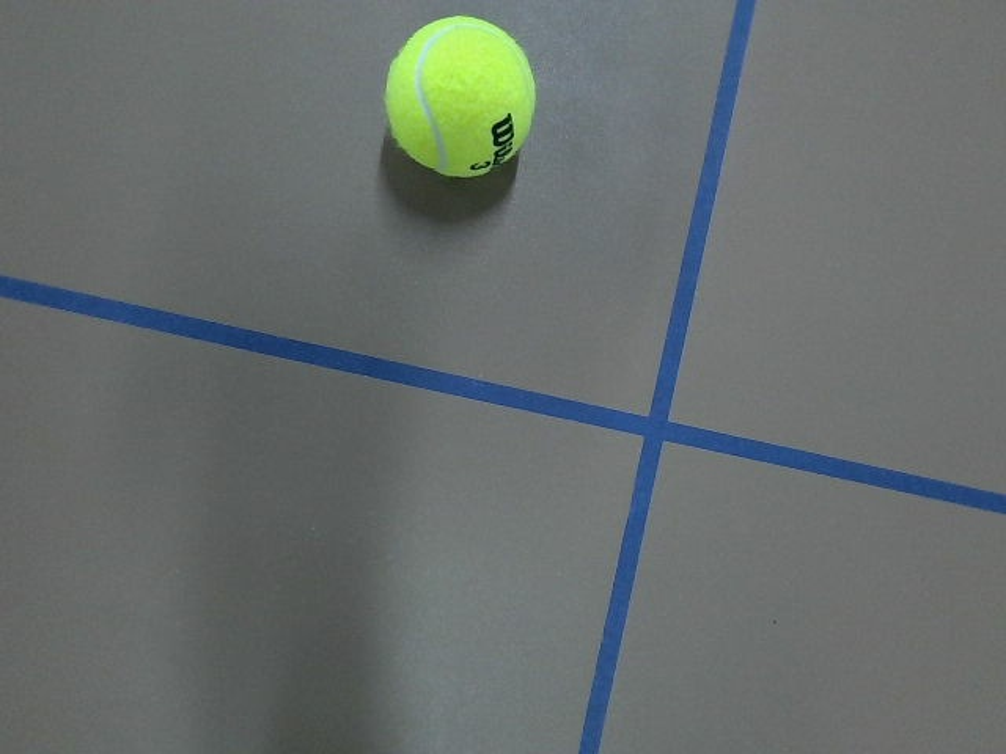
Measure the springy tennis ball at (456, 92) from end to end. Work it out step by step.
True size: about 6.5 cm
Opposite edges: (406, 42), (515, 151)
Size in pixels = sqrt((515 - 406)^2 + (151 - 42)^2) = 154 px
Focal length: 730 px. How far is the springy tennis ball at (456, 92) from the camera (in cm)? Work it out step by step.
Distance from the camera = focal length * true size / size in pixels = 730 * 6.5 / 154 = 30.8 cm
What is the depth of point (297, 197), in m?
0.360
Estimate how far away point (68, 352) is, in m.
0.348
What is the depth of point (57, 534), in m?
0.345
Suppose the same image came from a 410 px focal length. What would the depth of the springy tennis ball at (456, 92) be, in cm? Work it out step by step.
Distance from the camera = focal length * true size / size in pixels = 410 * 6.5 / 154 = 17.3 cm
